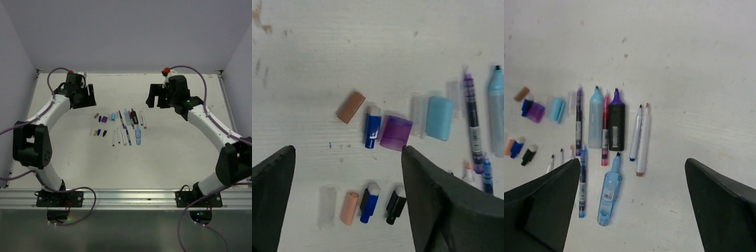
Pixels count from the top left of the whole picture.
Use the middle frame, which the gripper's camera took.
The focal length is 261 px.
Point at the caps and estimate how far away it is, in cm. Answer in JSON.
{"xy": [395, 133], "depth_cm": 24.9}
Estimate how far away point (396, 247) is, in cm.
29.0
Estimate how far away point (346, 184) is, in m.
0.261
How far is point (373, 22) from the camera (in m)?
0.237
